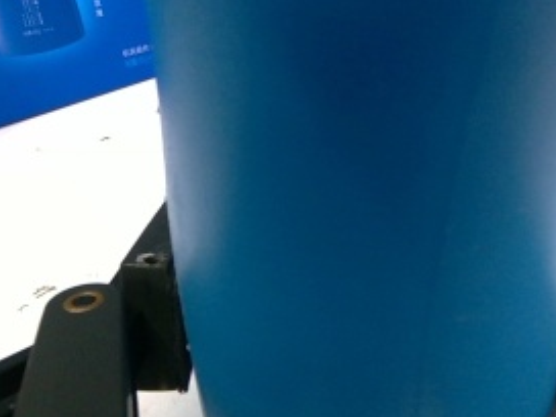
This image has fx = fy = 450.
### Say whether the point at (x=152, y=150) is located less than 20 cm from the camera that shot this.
no

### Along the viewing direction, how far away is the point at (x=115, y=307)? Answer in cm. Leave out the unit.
7.3

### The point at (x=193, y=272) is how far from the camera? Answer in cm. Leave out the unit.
7.5

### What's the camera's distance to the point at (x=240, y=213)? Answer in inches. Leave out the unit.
2.4

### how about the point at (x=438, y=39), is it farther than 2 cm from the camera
yes

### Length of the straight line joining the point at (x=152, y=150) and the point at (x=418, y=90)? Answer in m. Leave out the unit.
0.262

